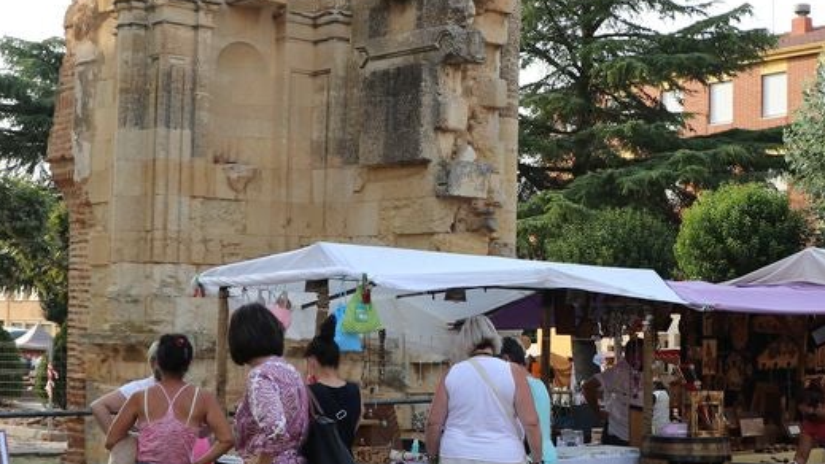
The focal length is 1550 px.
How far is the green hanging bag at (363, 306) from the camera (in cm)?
978.1
